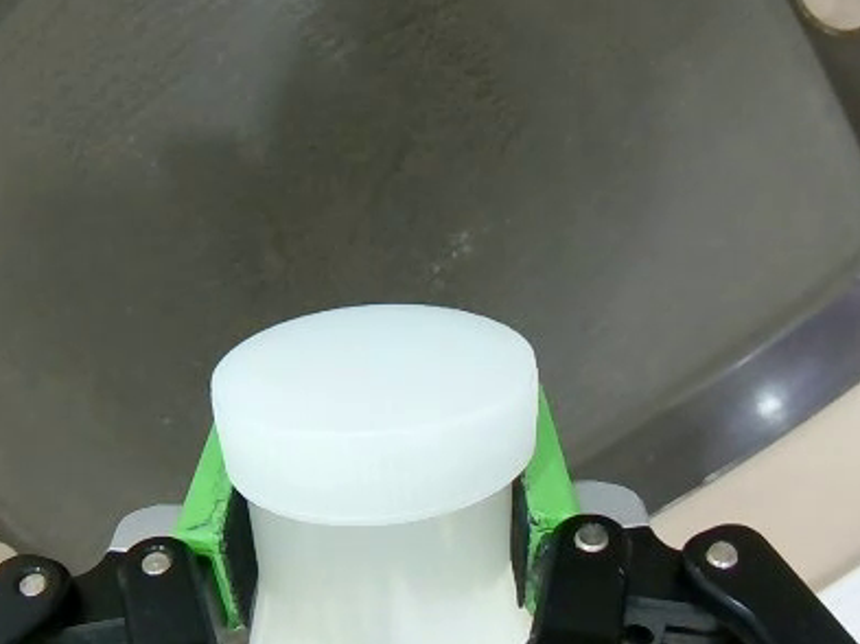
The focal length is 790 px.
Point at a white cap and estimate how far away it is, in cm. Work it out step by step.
Position in the image: (377, 415)
Endpoints: (215, 415), (535, 415)
Size in pixels = 535 - 215 = 320 px
True size: about 4.8 cm
Depth = focal length * true size / size in pixels = 790 * 4.8 / 320 = 11.8 cm
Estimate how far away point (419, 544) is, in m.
0.109
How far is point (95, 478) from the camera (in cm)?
28.8
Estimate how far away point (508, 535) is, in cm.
12.0
